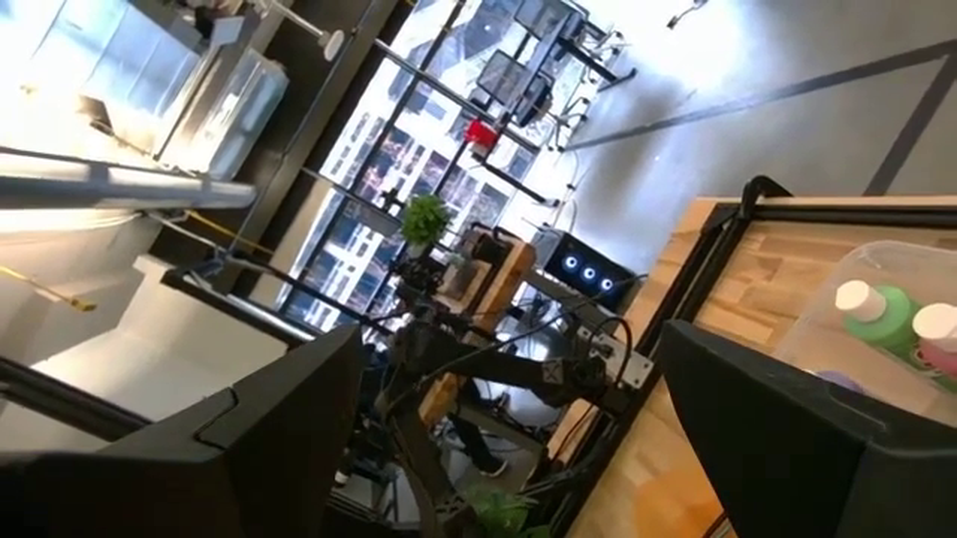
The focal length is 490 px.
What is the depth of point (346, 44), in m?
4.00
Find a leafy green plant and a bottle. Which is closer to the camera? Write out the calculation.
Leafy green plant: at (426, 217), depth ≈ 188.8 cm
Bottle: at (878, 308), depth ≈ 37.8 cm
Comparison: 37.8 < 188.8
Answer: bottle
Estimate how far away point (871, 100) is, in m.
1.84
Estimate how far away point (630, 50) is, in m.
4.82
